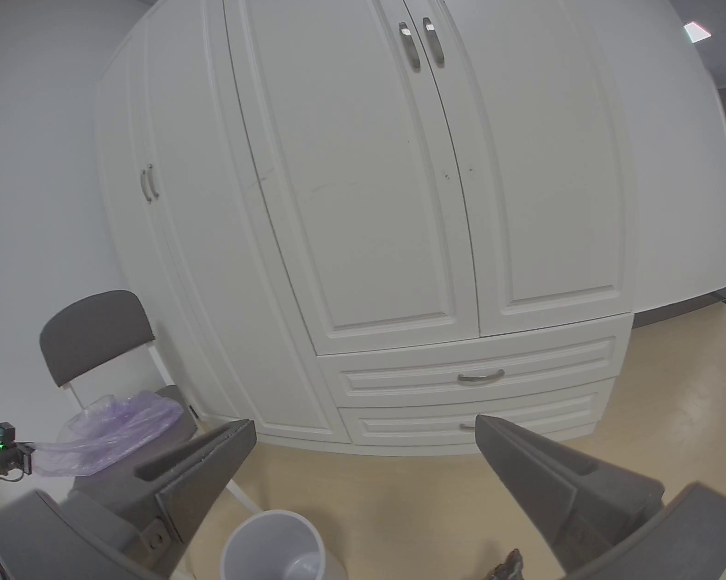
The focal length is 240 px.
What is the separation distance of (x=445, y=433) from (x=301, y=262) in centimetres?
61.1

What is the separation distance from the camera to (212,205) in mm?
522

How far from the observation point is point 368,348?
21.88 inches

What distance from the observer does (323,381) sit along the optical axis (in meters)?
0.62

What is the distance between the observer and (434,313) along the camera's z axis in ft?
1.62

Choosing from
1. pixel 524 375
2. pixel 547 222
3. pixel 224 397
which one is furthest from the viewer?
pixel 224 397

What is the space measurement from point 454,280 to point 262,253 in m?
0.43

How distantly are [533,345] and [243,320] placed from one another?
2.397 feet

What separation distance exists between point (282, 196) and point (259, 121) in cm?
18.0

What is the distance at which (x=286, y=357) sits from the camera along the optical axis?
0.63m

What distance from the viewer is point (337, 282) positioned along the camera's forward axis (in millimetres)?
519

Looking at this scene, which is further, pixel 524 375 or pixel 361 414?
pixel 361 414

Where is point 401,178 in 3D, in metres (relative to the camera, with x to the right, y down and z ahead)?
(0.071, -0.207, 0.420)

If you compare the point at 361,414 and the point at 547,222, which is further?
the point at 361,414

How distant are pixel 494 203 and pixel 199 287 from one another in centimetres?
77.3

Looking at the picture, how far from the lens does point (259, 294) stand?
0.58 meters

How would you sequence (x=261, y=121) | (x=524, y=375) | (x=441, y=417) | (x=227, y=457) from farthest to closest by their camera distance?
(x=441, y=417), (x=524, y=375), (x=261, y=121), (x=227, y=457)

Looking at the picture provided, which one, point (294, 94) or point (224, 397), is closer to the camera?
point (294, 94)

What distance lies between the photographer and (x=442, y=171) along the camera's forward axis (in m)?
0.40

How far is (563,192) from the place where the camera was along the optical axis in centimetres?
35.3

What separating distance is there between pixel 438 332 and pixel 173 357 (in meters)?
1.01

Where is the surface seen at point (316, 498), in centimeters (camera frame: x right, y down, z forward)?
(-14.9, 65.8, 59.2)

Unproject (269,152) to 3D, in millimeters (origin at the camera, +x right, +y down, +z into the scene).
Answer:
(-196, -294, 451)
